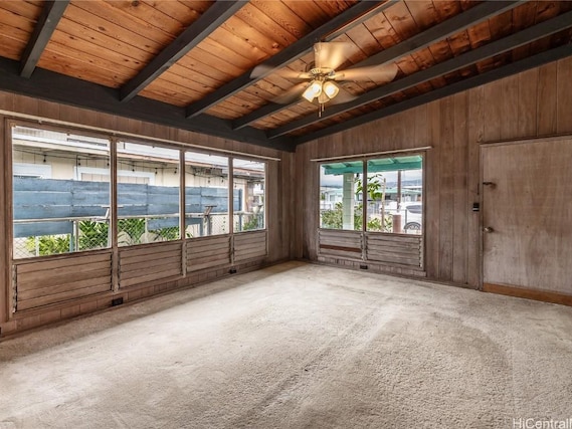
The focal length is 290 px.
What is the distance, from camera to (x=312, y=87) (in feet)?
8.82

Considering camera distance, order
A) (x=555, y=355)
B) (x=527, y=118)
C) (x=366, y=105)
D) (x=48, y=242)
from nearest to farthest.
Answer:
(x=555, y=355) < (x=48, y=242) < (x=527, y=118) < (x=366, y=105)

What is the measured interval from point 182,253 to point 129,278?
820 millimetres

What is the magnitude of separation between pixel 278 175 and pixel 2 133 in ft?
14.1

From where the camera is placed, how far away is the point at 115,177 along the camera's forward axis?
3532 millimetres

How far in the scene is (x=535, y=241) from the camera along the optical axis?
4.02 metres

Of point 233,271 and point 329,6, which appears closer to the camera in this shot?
point 329,6

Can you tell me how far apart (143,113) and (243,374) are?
3.30m

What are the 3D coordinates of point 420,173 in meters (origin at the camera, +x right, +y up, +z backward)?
(2.28, 0.70, -5.03)

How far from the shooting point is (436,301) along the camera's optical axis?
12.7 feet

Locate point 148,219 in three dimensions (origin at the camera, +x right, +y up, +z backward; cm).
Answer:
(-202, -8, -415)

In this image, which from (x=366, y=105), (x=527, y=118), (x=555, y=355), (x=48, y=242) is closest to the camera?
(x=555, y=355)

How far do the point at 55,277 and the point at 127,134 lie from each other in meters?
1.87

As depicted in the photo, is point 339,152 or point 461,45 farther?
point 339,152

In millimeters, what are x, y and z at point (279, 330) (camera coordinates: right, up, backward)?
(-67, -1179, -2951)

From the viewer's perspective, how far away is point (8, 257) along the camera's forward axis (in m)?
2.70

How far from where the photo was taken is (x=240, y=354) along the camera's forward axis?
246 cm

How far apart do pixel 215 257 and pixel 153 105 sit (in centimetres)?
247

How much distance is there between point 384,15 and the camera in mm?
2841

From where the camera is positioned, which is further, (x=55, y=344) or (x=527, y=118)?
(x=527, y=118)

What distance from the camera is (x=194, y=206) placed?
466 cm

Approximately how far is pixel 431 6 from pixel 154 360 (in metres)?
4.03

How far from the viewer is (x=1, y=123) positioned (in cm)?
267
